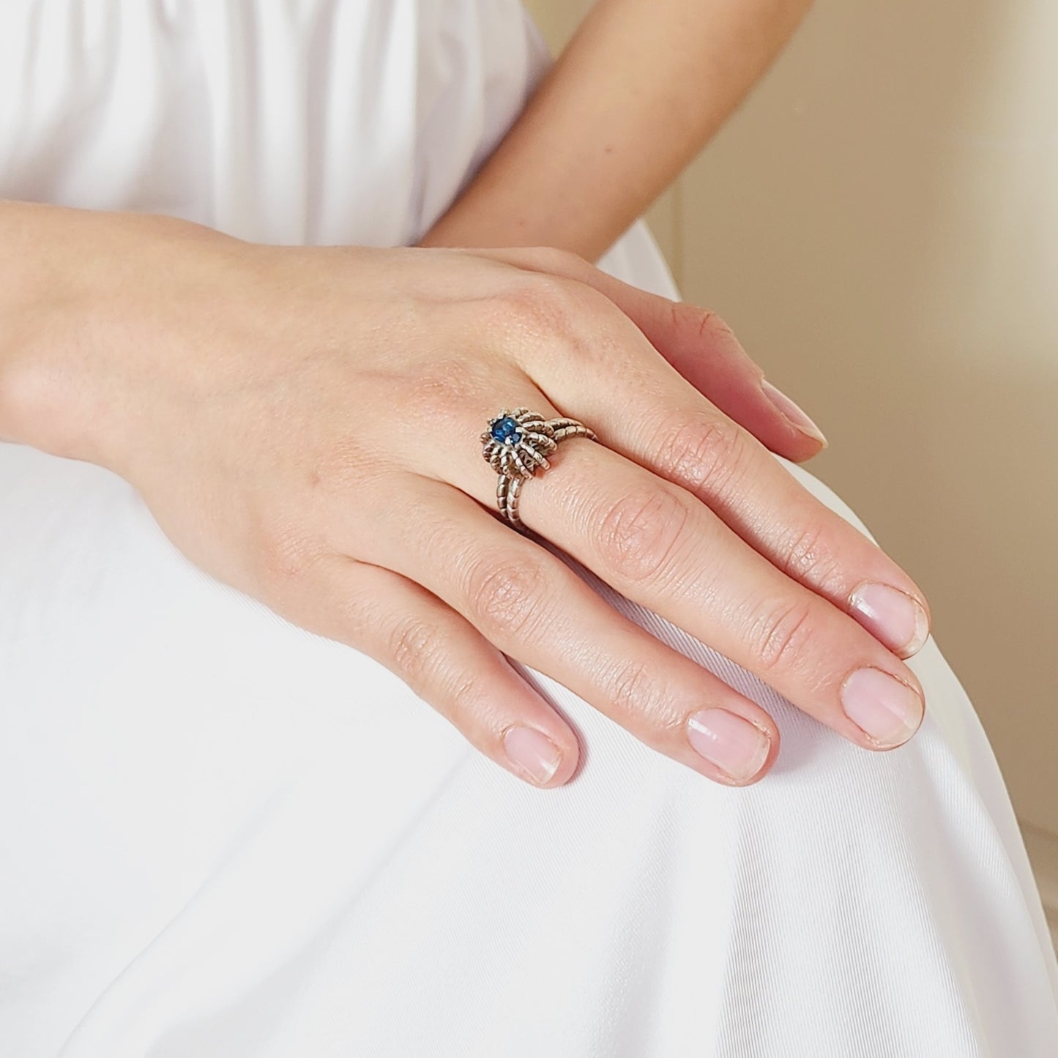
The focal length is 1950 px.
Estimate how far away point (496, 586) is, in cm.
34.8
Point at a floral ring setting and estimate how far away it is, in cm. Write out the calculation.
Position in the image: (523, 451)
Edge pixels: (496, 503), (544, 418)
Size in pixels = √((544 − 496)² + (503 − 418)²) = 98 px
Physical size ≈ 1.8 cm
Depth = focal length × physical size / size in pixels = 1950 × 1.8 / 98 = 35.8 cm
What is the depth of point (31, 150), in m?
0.441
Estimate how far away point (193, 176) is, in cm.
46.4
